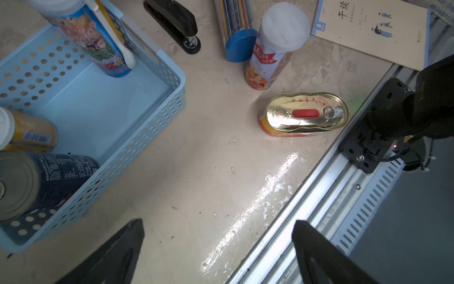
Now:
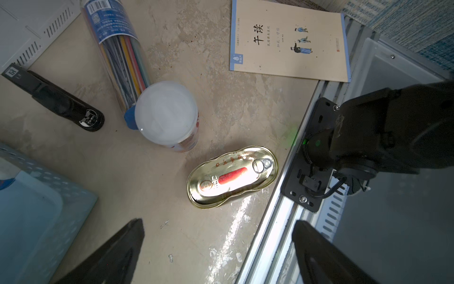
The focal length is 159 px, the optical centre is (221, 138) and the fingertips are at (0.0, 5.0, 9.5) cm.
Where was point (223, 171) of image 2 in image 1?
[297, 106]
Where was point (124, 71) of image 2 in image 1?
[235, 5]
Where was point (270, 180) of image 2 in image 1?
[338, 126]
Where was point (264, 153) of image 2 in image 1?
[336, 102]
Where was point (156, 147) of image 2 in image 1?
[237, 80]
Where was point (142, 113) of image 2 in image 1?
[268, 20]
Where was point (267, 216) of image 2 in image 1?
[321, 164]
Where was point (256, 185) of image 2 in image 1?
[323, 127]
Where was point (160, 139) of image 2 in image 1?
[280, 42]
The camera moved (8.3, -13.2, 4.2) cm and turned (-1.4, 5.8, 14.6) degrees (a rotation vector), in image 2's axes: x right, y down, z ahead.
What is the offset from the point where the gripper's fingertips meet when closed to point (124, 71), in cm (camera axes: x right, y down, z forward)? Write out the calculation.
Same point in image 1: (235, 5)
Lens distortion: small, but non-square pixels can throw off triangulation
Depth by eye ≈ 23.3 cm
Right of the camera ≈ -14.1 cm
Down from the camera ≈ -9.2 cm
From the fingertips = (right, down, depth) − fingertips = (-14.1, -9.2, 23.3) − (0.0, 5.0, 9.5) = (-14.1, -14.2, 13.8) cm
Between the fingers? no
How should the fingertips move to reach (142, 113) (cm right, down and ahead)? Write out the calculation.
Same point in image 1: (268, 20)
Lens distortion: small
With the camera's turn undone = (268, 20) rotated by (1.4, -5.8, -14.6) degrees = (220, 10)
Disparity in y = 10 − 113 = -103 px
Pixels from centre = 10 − 138 = -128 px
Depth = (focal length × move down − pixels from centre × move ahead) / disparity = (159 × (-13.2) − (-128) × 4.2) / (-103) = (-2098.8 − (-537.6)) / (-103) = -1561.2 / (-103) = 15.2 cm
Right of the camera ≈ -7.4 cm
Down from the camera ≈ -2.2 cm
From the fingertips = (right, down, depth) − fingertips = (-7.4, -2.2, 15.2) − (0.0, 5.0, 9.5) = (-7.4, -7.2, 5.7) cm
Between the fingers? no
